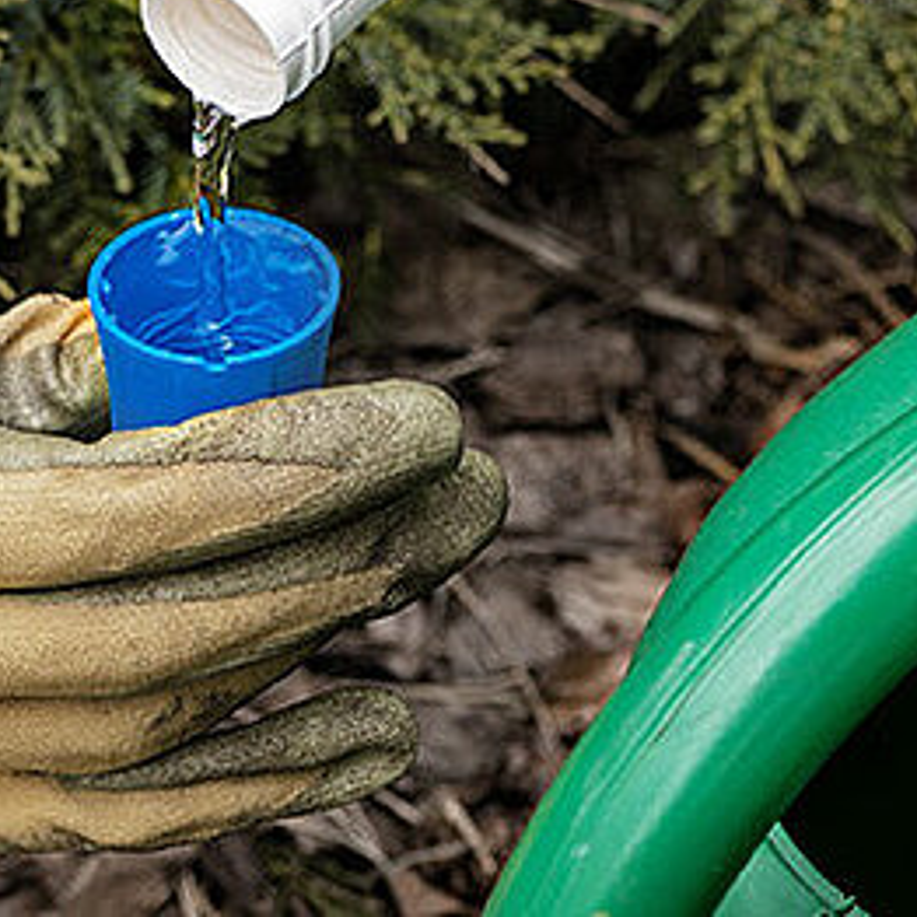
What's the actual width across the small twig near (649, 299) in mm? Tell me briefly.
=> 7 mm, roughly.
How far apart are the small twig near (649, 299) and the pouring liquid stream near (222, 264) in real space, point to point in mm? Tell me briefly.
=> About 351 mm, straight-line.
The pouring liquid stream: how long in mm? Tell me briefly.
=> My estimate is 42 mm.
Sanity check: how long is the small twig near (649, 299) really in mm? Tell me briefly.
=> Probably 108 mm.
